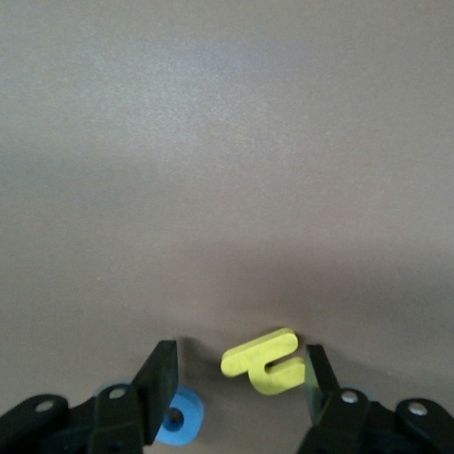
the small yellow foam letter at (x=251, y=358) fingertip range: 0.4 inches
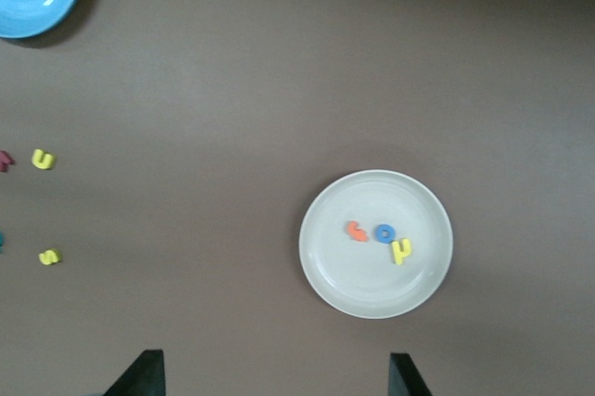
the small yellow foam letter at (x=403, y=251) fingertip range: 14.9 inches
